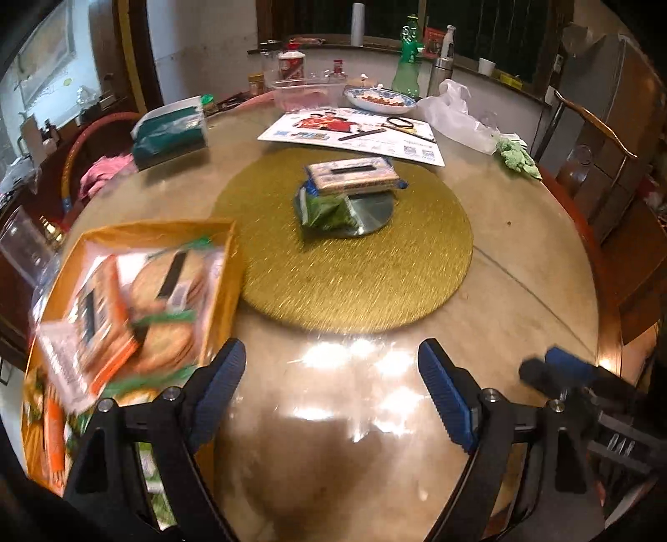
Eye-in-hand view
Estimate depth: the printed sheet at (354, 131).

Around 16.1in.

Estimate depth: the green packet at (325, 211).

Around 9.5in.

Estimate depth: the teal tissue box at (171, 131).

Around 12.6in.

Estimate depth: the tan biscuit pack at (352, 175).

Around 11.3in.

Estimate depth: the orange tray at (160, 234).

Around 8.4in.

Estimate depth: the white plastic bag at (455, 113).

Around 16.1in.

